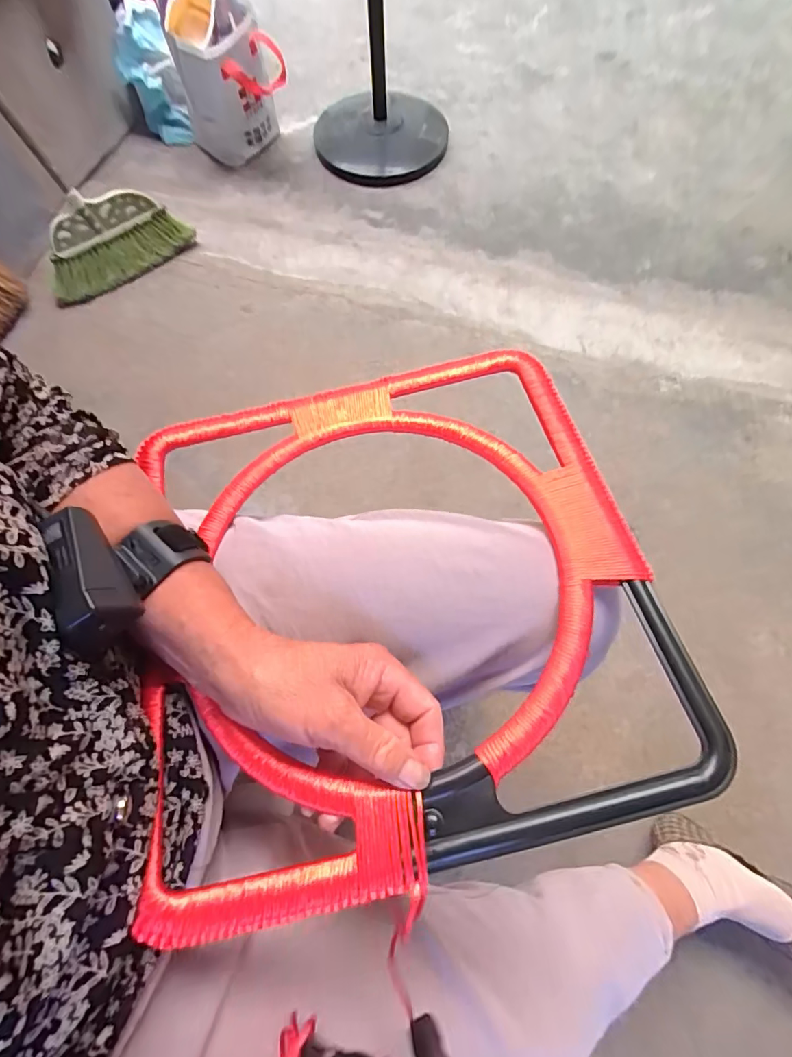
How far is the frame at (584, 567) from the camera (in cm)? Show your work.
Edge pixels: (144, 711), (721, 711)
True size ≈ 38.2 cm
Size in the image = 721 − 144 = 577 px
Focal length ≈ 460 px
Distance = focal length × true size / size in the image = 460 × 38.2 / 577 = 30.5 cm
